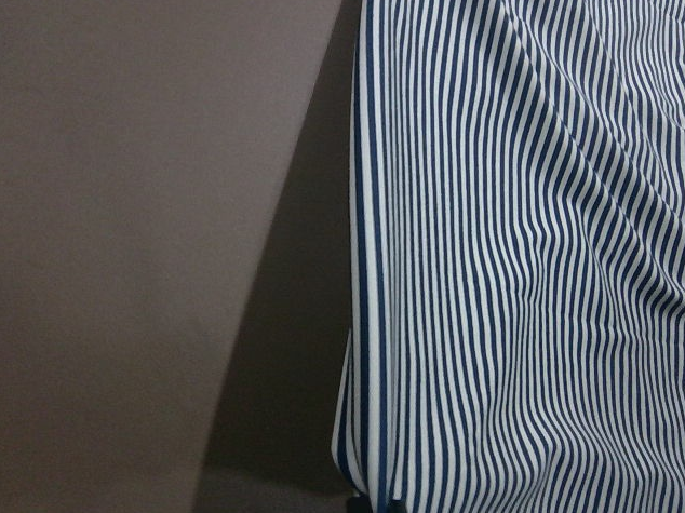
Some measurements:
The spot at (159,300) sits 18.8cm from the camera.
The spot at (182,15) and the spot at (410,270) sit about 15.1cm from each other.
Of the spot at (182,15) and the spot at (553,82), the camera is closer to the spot at (182,15).
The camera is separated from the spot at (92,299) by 17.9cm.
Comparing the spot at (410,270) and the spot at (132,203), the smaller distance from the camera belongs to the spot at (132,203).
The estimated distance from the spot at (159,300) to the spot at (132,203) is 3.9cm.
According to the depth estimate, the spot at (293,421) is 19.8cm from the camera.
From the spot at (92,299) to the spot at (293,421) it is 8.8cm.
